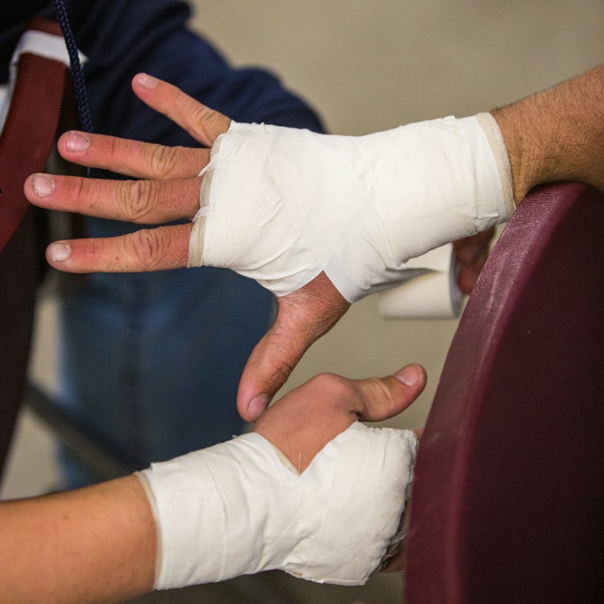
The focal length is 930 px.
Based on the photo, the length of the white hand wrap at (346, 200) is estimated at 16 cm.
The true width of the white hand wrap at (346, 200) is 8 cm.
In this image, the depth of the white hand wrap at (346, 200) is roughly 44 cm.
